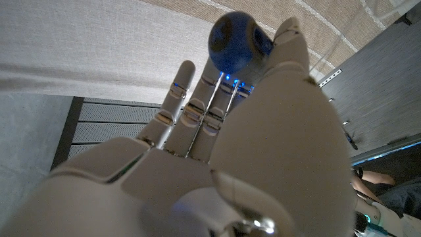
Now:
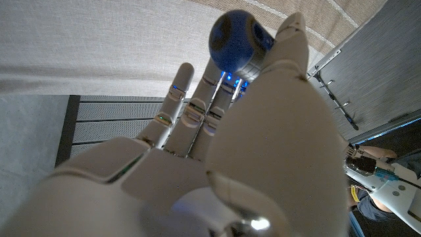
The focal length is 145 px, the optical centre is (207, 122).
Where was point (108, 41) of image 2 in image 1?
[117, 49]
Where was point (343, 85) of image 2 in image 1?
[343, 104]
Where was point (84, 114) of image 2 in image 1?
[87, 114]
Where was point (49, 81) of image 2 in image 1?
[57, 82]
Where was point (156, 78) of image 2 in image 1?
[160, 86]
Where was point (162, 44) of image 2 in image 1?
[169, 55]
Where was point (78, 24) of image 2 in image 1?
[91, 32]
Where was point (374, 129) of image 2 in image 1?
[373, 150]
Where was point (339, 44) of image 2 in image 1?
[338, 66]
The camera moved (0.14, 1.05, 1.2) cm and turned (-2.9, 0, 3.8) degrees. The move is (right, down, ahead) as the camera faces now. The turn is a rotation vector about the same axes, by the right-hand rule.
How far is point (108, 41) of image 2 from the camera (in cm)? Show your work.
Match in image 1: (117, 49)
Lens distortion: small, but non-square pixels can throw off triangulation
Depth: about 49.1 cm
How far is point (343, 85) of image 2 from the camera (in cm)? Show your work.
Match in image 1: (343, 104)
Lens distortion: small
Corrected for the turn = (343, 104) rotated by (2.9, 0, -3.8) degrees = (343, 87)
Disparity in y = 87 - 85 = 2 px, too small to triangulate
Depth: about 188.3 cm
